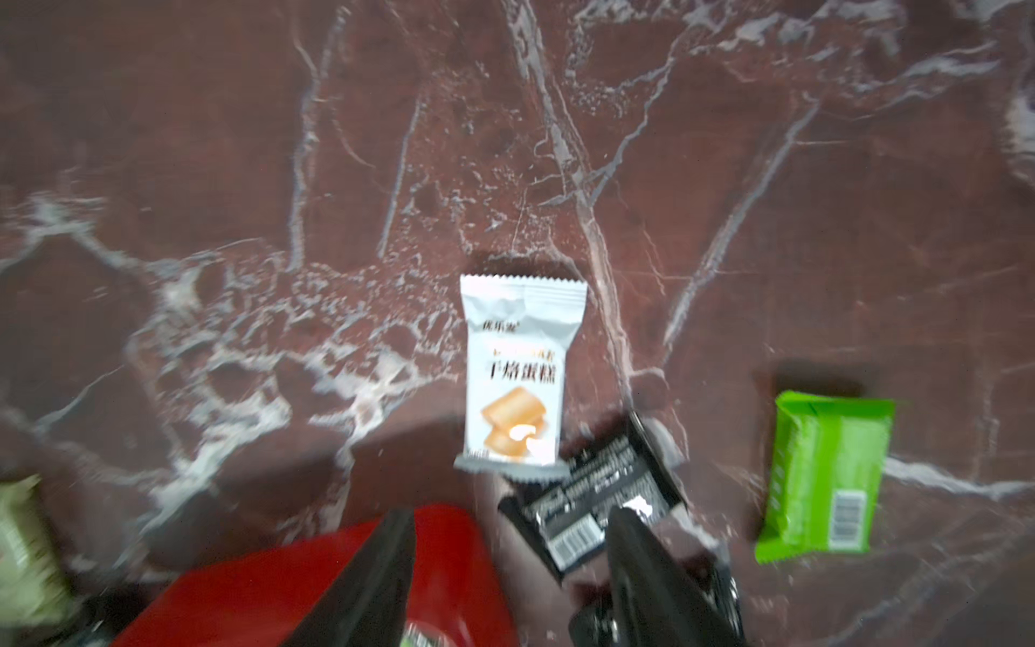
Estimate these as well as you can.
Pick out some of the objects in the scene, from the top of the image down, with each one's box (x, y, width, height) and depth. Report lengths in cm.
- white snack packet: [454, 275, 133, 205]; 16.1 cm
- green snack packet: [755, 391, 140, 172]; 16.6 cm
- black snack packet: [498, 412, 183, 170]; 17.5 cm
- red container: [113, 505, 405, 142]; 16.6 cm

